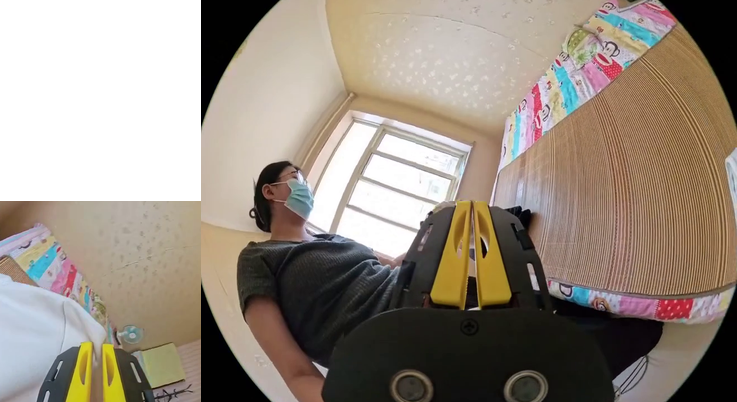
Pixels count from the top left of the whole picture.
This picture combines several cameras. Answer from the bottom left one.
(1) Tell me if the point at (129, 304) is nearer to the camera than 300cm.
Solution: yes
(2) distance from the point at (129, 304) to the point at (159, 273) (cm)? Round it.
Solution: 66cm
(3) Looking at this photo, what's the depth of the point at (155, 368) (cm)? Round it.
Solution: 233cm
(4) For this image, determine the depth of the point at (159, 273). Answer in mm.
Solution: 1626mm
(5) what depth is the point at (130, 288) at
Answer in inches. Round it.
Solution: 70in
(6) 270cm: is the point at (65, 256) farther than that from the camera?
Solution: no
